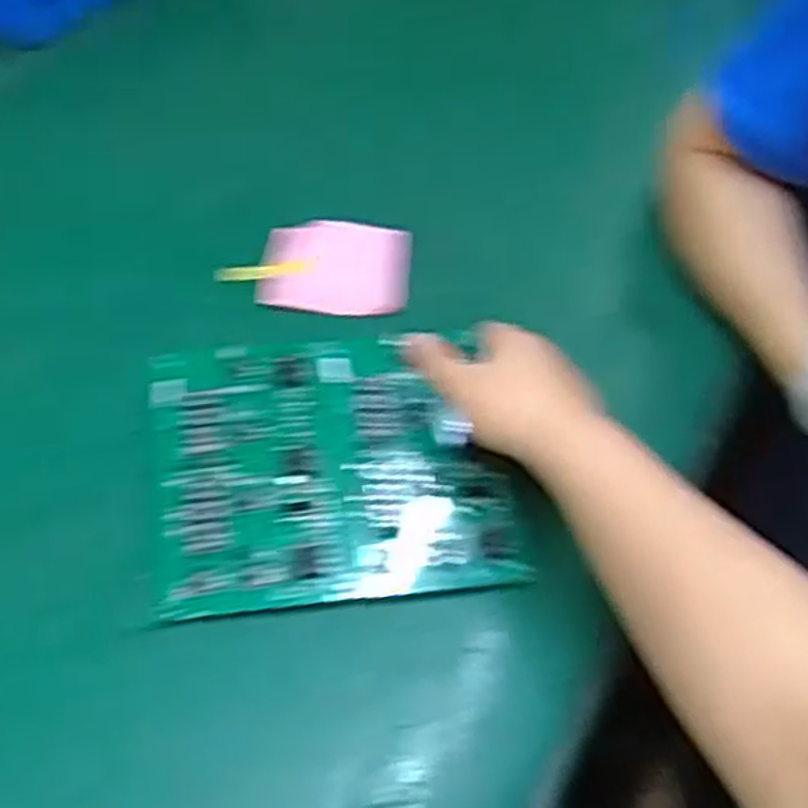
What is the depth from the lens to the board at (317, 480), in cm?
57.6
